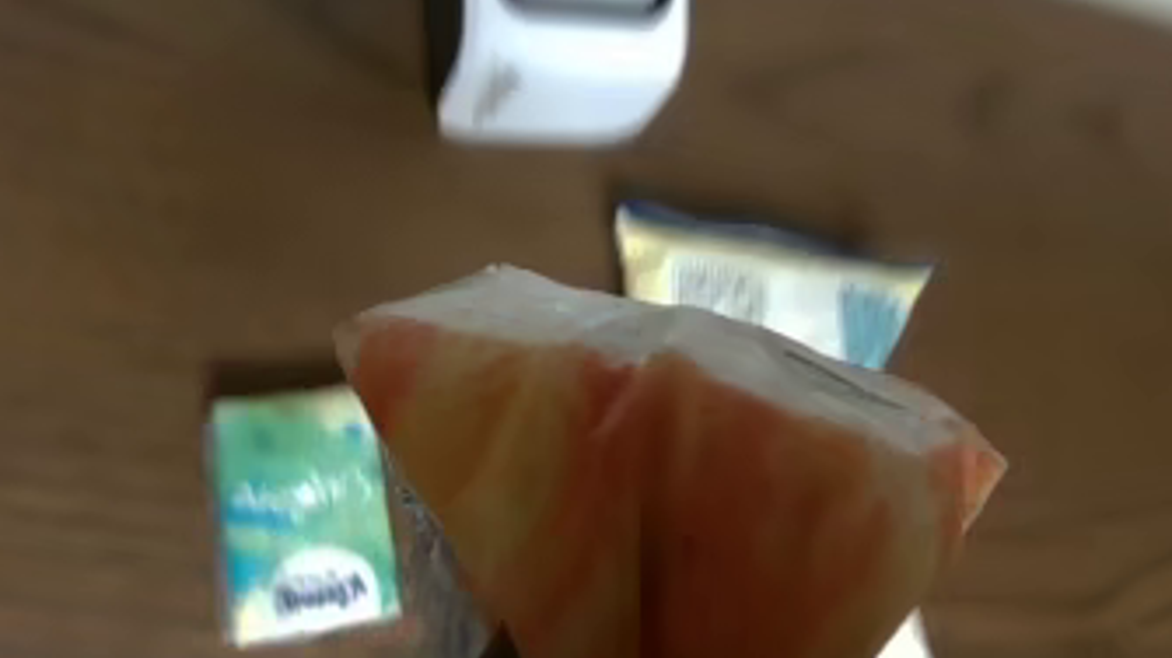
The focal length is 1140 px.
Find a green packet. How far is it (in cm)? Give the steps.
Location: (309, 561)
Edges: (289, 393), (315, 633)
Apparent size = sqrt((315 - 289)^2 + (633 - 393)^2) = 241 px
Physical size ≈ 7.5 cm
Depth = focal length * physical size / apparent size = 1140 * 7.5 / 241 = 35.5 cm
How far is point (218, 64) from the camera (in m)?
0.412
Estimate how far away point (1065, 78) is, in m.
0.627
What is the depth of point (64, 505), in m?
0.351
